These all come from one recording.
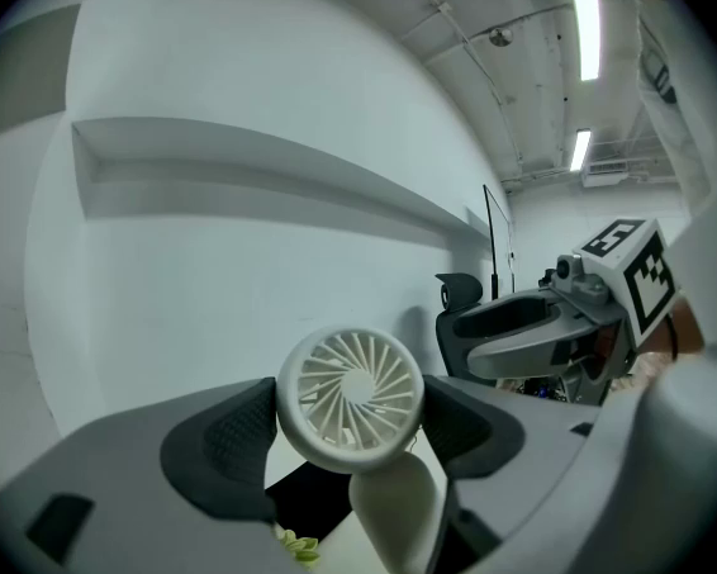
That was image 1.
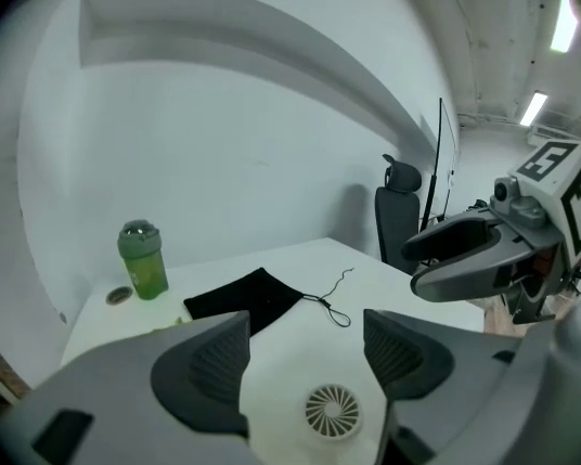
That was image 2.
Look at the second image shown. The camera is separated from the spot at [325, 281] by 15.5 inches.
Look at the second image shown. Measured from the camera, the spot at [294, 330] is 10.0 inches away.
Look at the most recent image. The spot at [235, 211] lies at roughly 20.7 inches from the camera.
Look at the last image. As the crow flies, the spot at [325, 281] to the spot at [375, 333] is 13.3 inches.
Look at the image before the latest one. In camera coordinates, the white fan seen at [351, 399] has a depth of 2.6 inches.
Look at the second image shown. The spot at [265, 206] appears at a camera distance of 22.7 inches.
